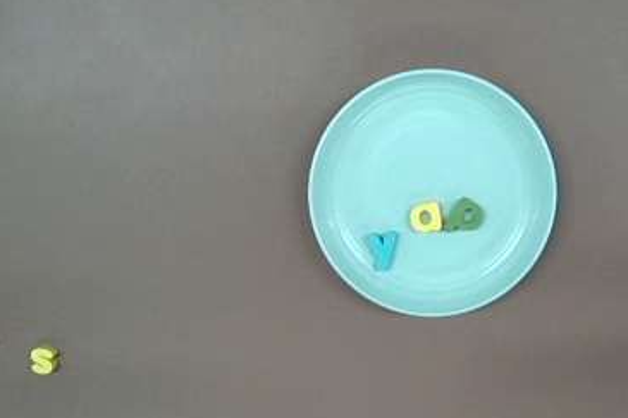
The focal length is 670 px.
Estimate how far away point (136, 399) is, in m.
0.609
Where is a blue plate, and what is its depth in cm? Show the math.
Pixel: (441, 136)
Endpoints: (308, 192), (556, 192)
Span in pixels = 556 - 308 = 248 px
True span ~ 19.9 cm
Distance = focal length * true span / span in pixels = 670 * 19.9 / 248 = 53.8 cm
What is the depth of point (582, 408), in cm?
59.9
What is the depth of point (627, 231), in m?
0.562
